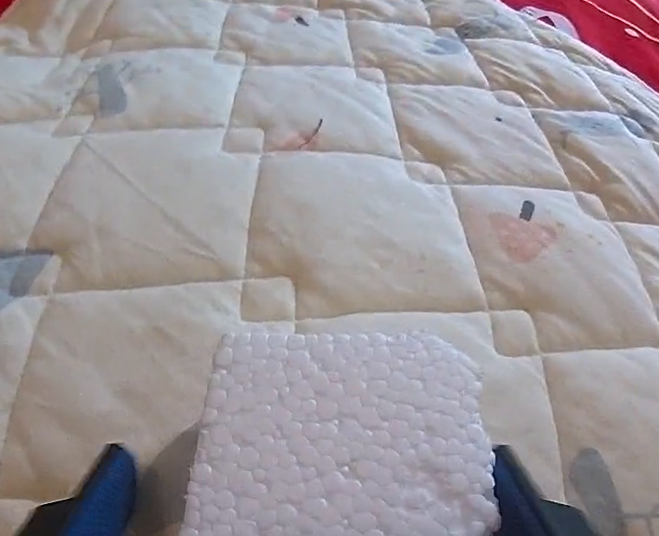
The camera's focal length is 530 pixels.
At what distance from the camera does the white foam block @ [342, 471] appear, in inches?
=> The camera depth at the white foam block @ [342, 471] is 3.9 inches.
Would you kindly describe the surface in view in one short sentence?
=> It is a cream quilted fabric with faded pink and grey prints.
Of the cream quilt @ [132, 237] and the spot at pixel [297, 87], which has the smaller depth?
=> The nearer to the camera, of the cream quilt @ [132, 237] and the spot at pixel [297, 87], is the cream quilt @ [132, 237].
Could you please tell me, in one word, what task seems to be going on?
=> Gripping
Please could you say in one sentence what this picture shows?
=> A white, beaded foam block sits between two dark gripper fingers with blue pads, above a cream quilted cover with a red patterned fabric at the far corner.
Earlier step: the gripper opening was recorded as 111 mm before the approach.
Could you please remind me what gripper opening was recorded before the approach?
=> 111 mm
